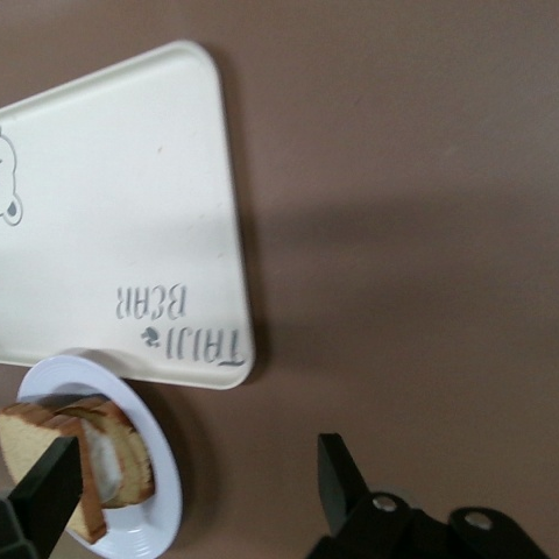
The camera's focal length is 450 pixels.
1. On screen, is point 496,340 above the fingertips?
yes
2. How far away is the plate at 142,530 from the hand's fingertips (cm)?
around 32.6 centimeters
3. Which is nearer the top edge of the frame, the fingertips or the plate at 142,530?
the fingertips
